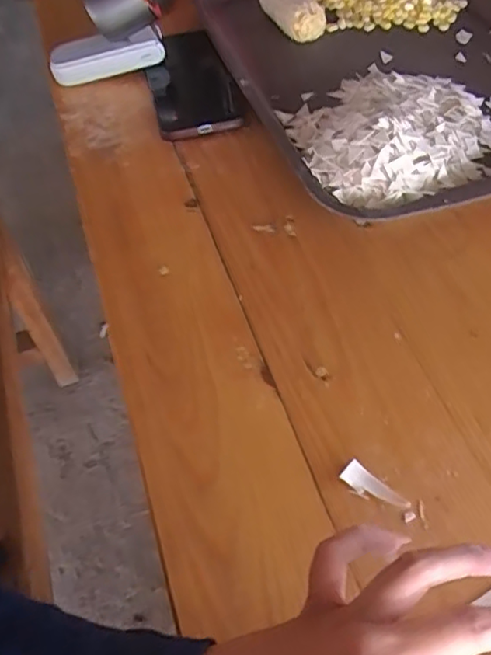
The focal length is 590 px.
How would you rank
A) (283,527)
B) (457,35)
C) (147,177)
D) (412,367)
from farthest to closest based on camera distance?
(457,35) > (147,177) > (412,367) > (283,527)

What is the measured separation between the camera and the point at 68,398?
119.5 cm

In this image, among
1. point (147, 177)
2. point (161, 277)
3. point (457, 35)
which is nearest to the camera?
point (161, 277)

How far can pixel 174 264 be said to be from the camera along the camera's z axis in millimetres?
427

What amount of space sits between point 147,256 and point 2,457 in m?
0.289

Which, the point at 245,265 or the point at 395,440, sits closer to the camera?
the point at 395,440

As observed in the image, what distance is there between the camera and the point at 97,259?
0.424m

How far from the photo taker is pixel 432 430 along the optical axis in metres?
0.343

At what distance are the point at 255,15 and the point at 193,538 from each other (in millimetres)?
510

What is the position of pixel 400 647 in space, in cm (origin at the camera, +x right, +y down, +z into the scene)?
(5.8, 11.9, 22.8)

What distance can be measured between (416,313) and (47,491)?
0.929 m

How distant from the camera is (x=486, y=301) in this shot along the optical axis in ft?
1.271

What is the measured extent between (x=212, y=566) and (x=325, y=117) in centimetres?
35.7

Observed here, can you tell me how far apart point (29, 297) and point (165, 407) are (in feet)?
2.364

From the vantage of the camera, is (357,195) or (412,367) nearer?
(412,367)

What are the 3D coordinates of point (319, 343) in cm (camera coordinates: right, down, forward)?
(4.8, 0.9, 38.1)

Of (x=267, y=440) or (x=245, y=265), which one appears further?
(x=245, y=265)

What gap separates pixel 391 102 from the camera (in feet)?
1.568

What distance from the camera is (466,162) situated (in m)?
0.452

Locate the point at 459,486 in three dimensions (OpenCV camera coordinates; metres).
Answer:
(0.117, 0.086, 0.326)

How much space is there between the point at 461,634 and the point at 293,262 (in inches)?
9.90

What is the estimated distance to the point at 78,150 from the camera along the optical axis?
50.8 cm

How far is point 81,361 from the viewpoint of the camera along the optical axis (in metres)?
1.225
